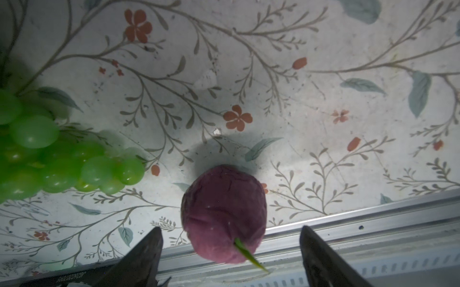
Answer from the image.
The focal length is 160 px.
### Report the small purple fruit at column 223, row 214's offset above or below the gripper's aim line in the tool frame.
up 1.6 cm

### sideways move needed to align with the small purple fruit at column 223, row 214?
left 0.3 cm

